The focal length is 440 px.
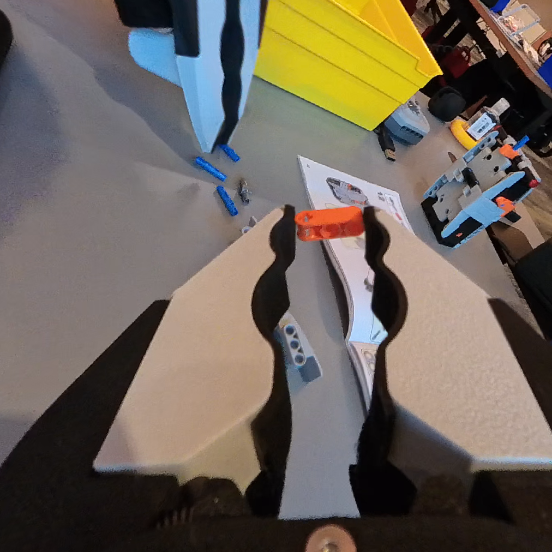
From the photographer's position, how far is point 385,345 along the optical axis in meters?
0.08

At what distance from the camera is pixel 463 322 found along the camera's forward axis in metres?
0.08

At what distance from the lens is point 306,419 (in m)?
0.25

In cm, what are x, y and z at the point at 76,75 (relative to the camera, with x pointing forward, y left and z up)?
(30.0, 12.6, 13.2)

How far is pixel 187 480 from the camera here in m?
0.07

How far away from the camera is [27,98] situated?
0.27 metres

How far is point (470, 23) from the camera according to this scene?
2.33 meters

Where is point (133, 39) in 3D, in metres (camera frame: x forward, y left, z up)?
(0.261, 0.079, 0.139)

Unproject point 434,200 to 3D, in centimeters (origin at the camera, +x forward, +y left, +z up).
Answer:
(44.3, -17.2, 8.2)

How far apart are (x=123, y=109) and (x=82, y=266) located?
0.13 m

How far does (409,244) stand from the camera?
109 mm

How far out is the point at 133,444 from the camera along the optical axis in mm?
72

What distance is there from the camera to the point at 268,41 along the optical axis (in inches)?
15.27
